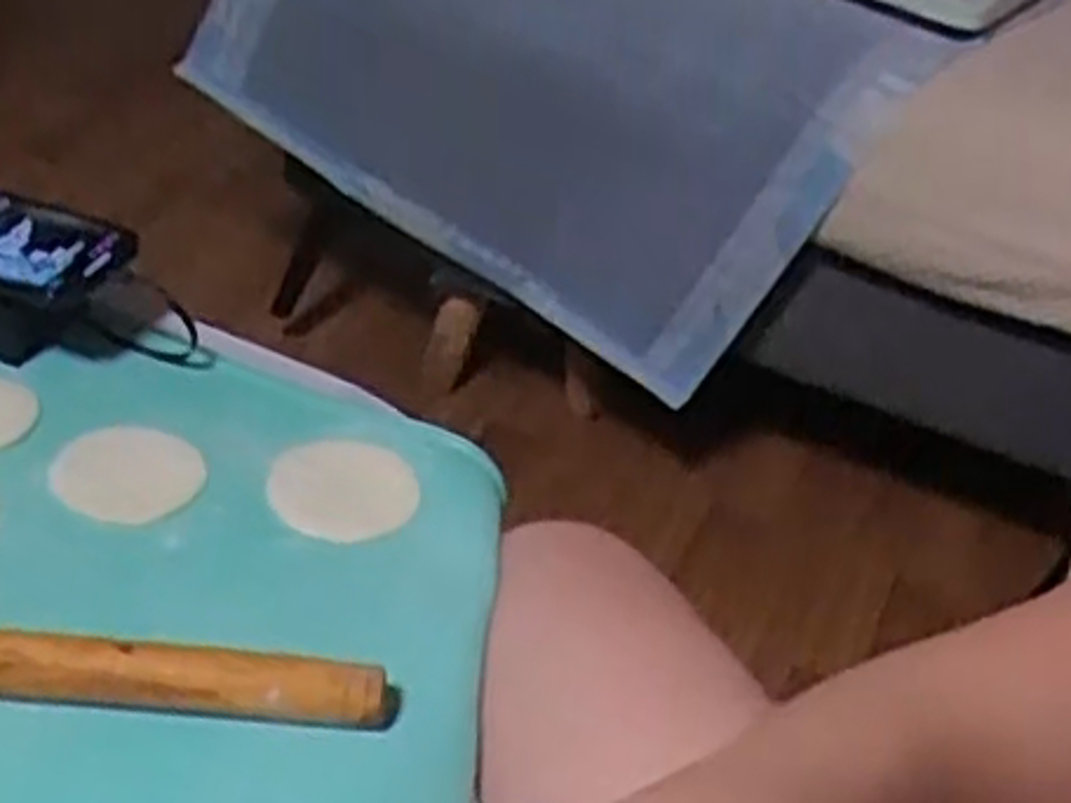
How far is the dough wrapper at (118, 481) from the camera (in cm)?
67.0
